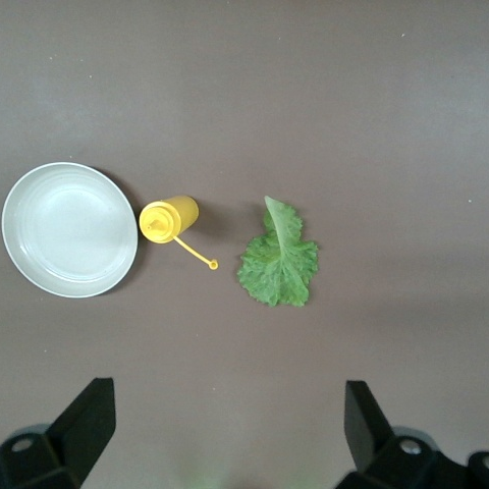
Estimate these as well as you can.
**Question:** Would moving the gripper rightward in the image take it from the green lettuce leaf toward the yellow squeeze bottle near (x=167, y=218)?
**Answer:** No.

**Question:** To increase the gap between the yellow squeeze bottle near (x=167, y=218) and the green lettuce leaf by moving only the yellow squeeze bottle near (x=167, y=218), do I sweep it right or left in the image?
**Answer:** Left.

